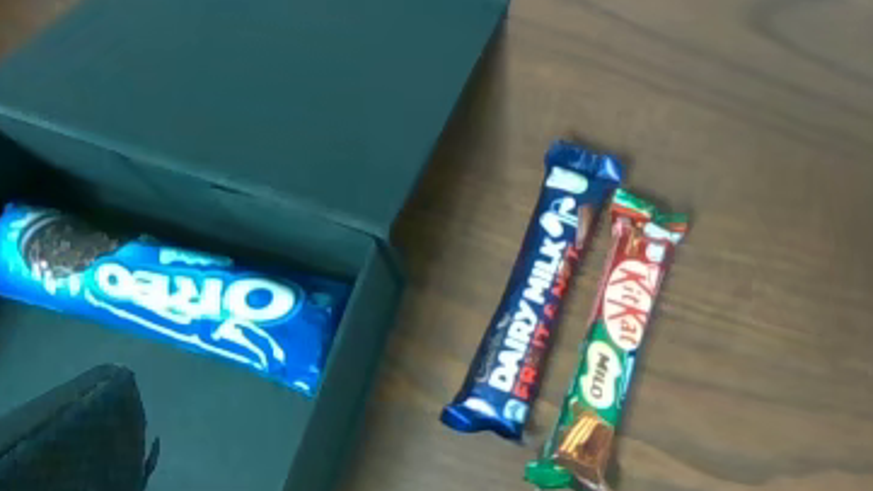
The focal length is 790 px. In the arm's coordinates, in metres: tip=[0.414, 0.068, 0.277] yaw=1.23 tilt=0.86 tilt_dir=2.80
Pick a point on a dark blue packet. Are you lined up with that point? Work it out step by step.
Dark blue packet: at (489, 407)
Where the gripper would land if it went straight down: (513, 477)
Offset right in the picture ≈ -0.011 m
Offset up in the picture ≈ 0.028 m
Picture right, in the arm's axes = (cos(yaw), sin(yaw)) = (cos(1.23), sin(1.23)) = (0.334, 0.942)
Picture up, in the arm's axes = (-sin(yaw), cos(yaw)) = (-0.942, 0.334)
Move = offset right × picture right + offset up × picture up = -0.011 × (0.334, 0.942) + 0.028 × (-0.942, 0.334) = (-0.030, -0.001) m
Goal = tip + move = (0.414, 0.068) + (-0.030, -0.001) = (0.384, 0.067) m
Distance to move = √((-0.030)² + (-0.001)²) = 0.030 m
Lined up (within 0.02 m)? 0.030 ≥ 0.02, so no
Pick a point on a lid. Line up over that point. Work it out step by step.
Lid: at (264, 56)
Where the gripper would land if it went straight down: (513, 477)
Offset right in the picture ≈ -0.122 m
Offset up in the picture ≈ 0.186 m
Picture right, in the arm's axes = (cos(yaw), sin(yaw)) = (cos(1.23), sin(1.23)) = (0.334, 0.942)
Picture up, in the arm's axes = (-sin(yaw), cos(yaw)) = (-0.942, 0.334)
Move = offset right × picture right + offset up × picture up = -0.122 × (0.334, 0.942) + 0.186 × (-0.942, 0.334) = (-0.216, -0.053) m
Goal = tip + move = (0.414, 0.068) + (-0.216, -0.053) = (0.198, 0.015) m
Distance to move = √((-0.216)² + (-0.053)²) = 0.222 m
Lined up before the move (within 0.02 m)? 0.222 ≥ 0.02, so no
